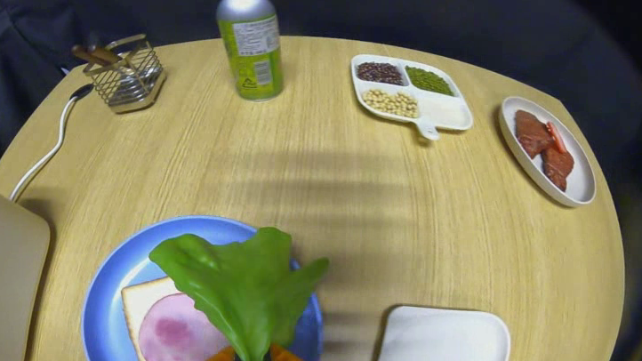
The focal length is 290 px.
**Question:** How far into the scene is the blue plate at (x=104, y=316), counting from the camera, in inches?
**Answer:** The camera is 6.9 in from the blue plate at (x=104, y=316).

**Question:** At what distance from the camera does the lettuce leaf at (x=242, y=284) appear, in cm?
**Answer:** That's 14.3 cm.

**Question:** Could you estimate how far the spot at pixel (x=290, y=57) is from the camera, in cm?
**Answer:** Estimated at 43.8 cm.

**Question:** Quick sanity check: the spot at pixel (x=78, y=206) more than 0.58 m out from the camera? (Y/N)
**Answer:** N

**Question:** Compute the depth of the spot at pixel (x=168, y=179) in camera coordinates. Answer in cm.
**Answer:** About 28.5 cm.

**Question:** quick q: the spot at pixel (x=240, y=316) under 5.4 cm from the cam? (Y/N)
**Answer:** N

